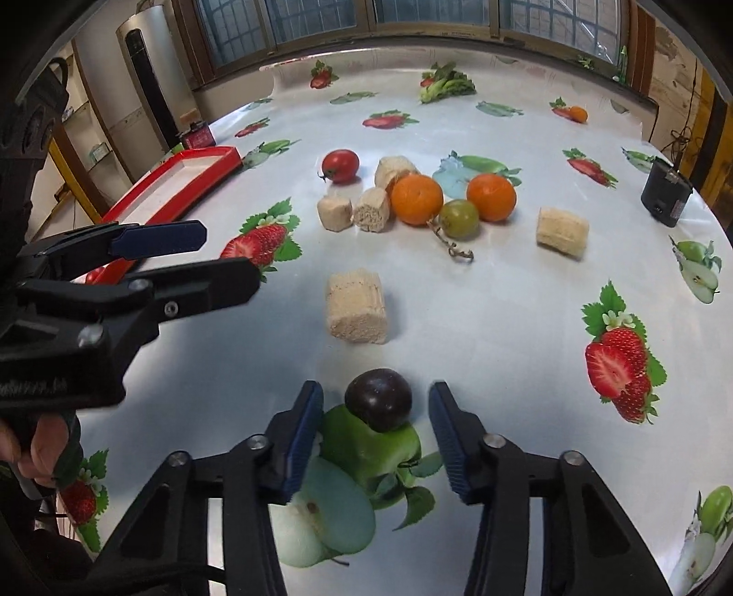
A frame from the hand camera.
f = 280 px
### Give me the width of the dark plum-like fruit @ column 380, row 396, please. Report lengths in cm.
Around 2.8 centimetres across.

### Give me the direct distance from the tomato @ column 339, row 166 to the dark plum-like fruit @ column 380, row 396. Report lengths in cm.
Estimated: 18.9 centimetres.

